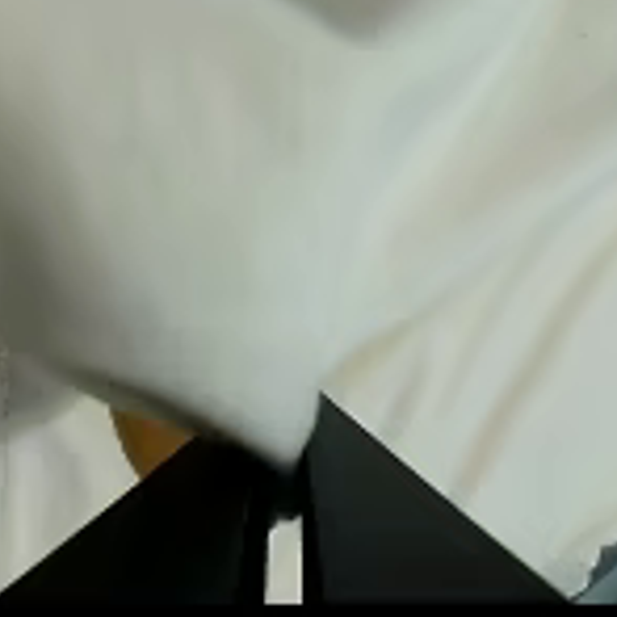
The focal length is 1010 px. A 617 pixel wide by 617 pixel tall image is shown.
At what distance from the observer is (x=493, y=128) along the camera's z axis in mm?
255

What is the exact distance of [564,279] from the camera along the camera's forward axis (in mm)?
314

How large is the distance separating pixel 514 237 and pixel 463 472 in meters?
0.091

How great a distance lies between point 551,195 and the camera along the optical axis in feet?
0.918

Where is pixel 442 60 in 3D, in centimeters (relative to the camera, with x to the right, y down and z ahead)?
(3.0, -5.5, 22.2)

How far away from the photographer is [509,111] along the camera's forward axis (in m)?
0.257

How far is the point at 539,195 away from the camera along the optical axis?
0.275 metres

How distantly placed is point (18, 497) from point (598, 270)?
0.656 feet

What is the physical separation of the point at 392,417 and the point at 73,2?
16.4 centimetres

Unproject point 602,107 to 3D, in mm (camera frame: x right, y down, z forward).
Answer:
(81, -55, 277)

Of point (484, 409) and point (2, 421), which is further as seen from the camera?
point (484, 409)

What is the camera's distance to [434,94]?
227 mm

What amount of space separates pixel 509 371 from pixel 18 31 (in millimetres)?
207

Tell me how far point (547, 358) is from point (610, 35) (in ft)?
0.363

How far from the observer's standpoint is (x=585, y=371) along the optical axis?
35.8cm

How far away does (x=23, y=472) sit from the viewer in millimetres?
201

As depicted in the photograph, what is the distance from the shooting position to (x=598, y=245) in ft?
1.040

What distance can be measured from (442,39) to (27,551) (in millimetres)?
142

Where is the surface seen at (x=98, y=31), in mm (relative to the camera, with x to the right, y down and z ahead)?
(-35, -46, 164)

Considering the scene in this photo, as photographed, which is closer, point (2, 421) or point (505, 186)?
point (2, 421)
